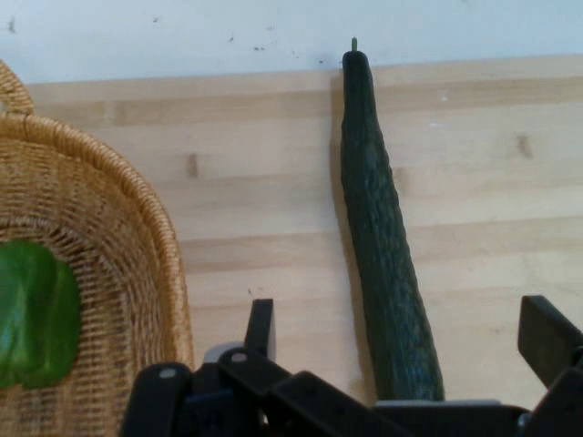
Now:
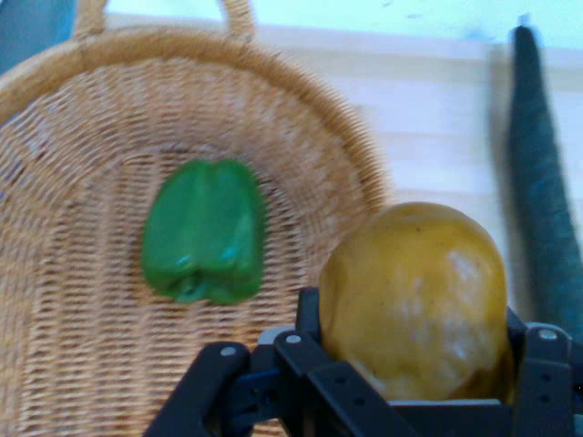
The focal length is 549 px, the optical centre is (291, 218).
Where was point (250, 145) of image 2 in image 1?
[70, 212]
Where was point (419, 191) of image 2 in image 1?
[256, 238]
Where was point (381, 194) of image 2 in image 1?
[166, 263]
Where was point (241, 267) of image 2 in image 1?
[17, 358]
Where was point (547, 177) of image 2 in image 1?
[373, 214]
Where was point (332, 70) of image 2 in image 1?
[168, 119]
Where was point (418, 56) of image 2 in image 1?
[258, 94]
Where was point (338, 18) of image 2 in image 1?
[181, 61]
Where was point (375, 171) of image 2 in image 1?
[162, 238]
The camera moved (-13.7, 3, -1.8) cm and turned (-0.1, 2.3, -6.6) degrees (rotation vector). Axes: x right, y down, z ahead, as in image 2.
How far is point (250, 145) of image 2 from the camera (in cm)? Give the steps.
Match in image 1: (70, 212)
Lens distortion: small
With the camera's turn undone = (70, 212) rotated by (0.1, -2.3, 6.6) degrees = (46, 184)
Disparity in x = 46 − 250 = -204 px
Pixels from centre = 46 − 291 = -245 px
Depth = (focal length × move right − pixels from centre × move ahead) / disparity = (549 × (-13.7) − (-245) × (-1.8)) / (-204) = (-7521.3 − 441) / (-204) = -7962.3 / (-204) = 39.0 cm
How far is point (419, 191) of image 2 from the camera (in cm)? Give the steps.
Match in image 1: (256, 238)
Lens distortion: small
With the camera's turn undone = (256, 238) rotated by (0.1, -2.3, 6.6) degrees = (232, 232)
Disparity in x = 232 − 419 = -187 px
Pixels from centre = 232 − 291 = -59 px
Depth = (focal length × move right − pixels from centre × move ahead) / disparity = (549 × (-13.7) − (-59) × (-1.8)) / (-187) = (-7521.3 − 106.2) / (-187) = -7627.5 / (-187) = 40.8 cm
